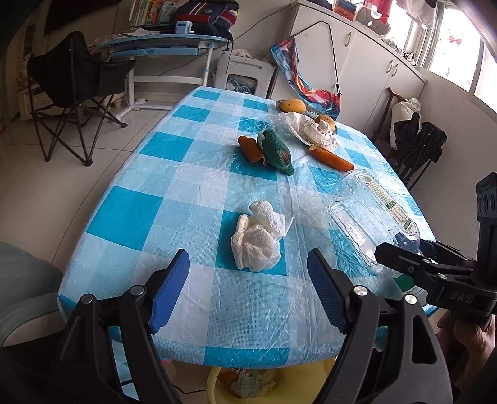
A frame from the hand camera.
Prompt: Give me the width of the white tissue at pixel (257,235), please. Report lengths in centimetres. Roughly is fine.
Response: 3 centimetres.

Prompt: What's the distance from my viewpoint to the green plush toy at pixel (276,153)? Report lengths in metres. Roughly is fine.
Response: 0.20 metres.

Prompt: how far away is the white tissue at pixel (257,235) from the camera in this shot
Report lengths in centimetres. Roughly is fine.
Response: 14 centimetres.

